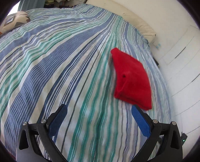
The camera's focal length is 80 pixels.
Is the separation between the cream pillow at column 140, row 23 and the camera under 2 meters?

yes

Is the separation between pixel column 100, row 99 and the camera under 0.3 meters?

yes

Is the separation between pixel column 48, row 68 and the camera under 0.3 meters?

yes

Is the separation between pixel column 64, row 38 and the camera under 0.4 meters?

yes

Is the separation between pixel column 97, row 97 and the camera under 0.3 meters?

yes

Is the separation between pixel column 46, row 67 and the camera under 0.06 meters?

no

